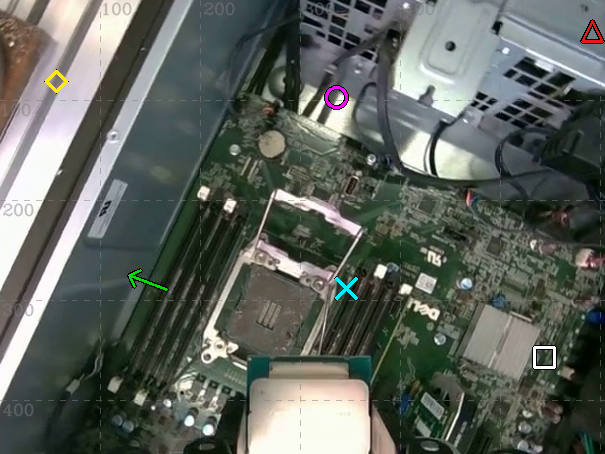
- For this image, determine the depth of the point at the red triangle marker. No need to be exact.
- 246 mm
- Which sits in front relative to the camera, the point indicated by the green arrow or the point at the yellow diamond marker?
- The point indicated by the green arrow
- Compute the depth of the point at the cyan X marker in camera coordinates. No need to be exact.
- 312 mm
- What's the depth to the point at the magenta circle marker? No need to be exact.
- 338 mm
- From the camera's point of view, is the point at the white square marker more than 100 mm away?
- Yes
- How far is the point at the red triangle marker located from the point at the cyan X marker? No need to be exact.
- 212 mm
